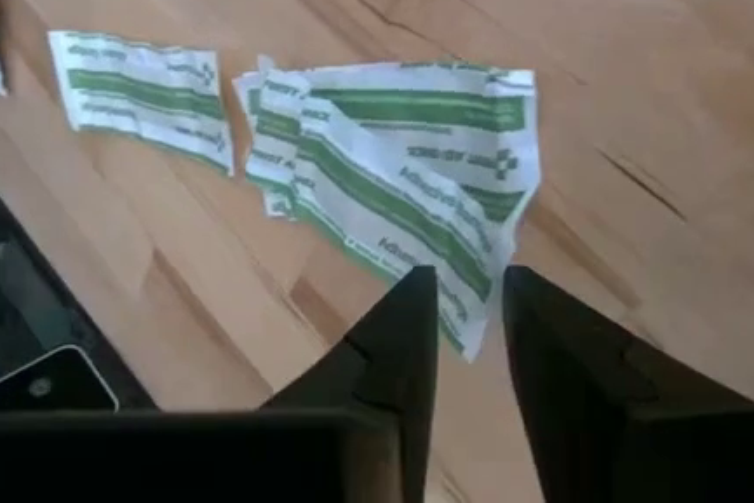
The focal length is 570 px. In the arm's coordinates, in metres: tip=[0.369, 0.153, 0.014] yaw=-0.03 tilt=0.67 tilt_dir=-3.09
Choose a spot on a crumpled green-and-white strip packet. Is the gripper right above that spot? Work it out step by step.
Crumpled green-and-white strip packet: at (399, 162)
Where the gripper would land: (522, 252)
Gap right in the image ≈ -0.031 m
Gap up in the image ≈ 0.014 m
Image right, in the arm's axes = (cos(yaw), sin(yaw)) = (cos(-0.03), sin(-0.03)) = (1.000, -0.030)
Image up, in the arm's axes = (-sin(yaw), cos(yaw)) = (0.030, 1.000)
Move = gap right × image right + gap up × image up = -0.031 × (1.000, -0.030) + 0.014 × (0.030, 1.000) = (-0.031, 0.015) m
Goal = tip + move = (0.369, 0.153) + (-0.031, 0.015) = (0.338, 0.168) m
Distance to move = √((-0.031)² + 0.015²) = 0.034 m
Lined up (within 0.02 m)? 0.034 ≥ 0.02, so no
